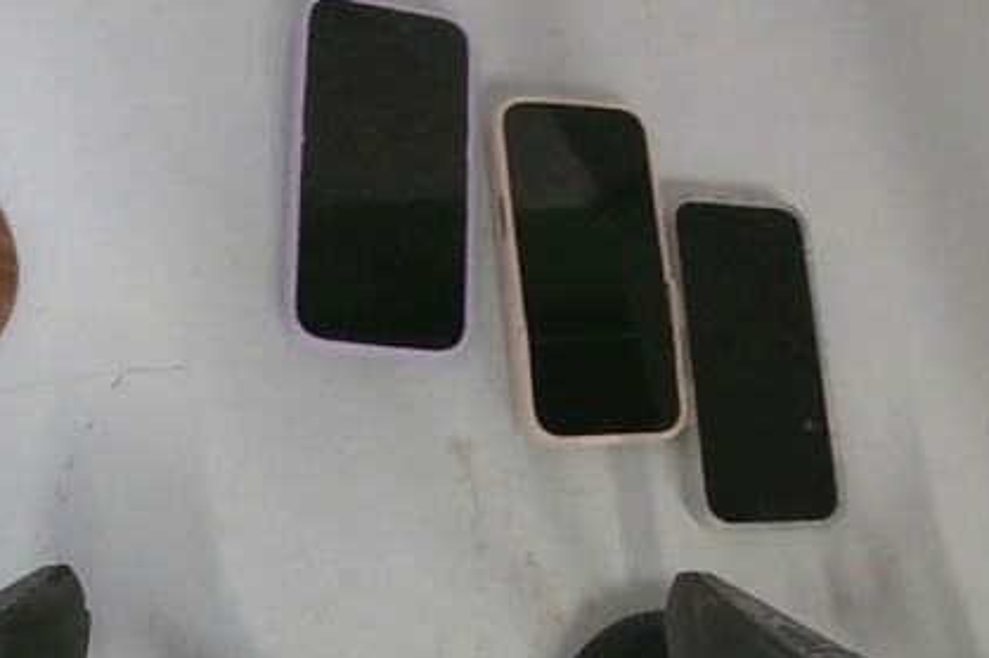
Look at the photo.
In a y-up frame laid over the photo, is the y component of the offset vector from the lilac-cased phone located at x=382, y=171 toward the dark phone located at x=755, y=363 positive or negative?
Negative
To move the view from the dark phone located at x=755, y=363 over to the cream-cased phone located at x=587, y=266, should the frame pan left or right?
Left
Would cropping away the left half of the photo leave the dark phone located at x=755, y=363 in it?
Yes
If a level laser beam moves downward across the image from its top, which of the lilac-cased phone located at x=382, y=171 or the dark phone located at x=755, y=363 does it cross first?
The lilac-cased phone
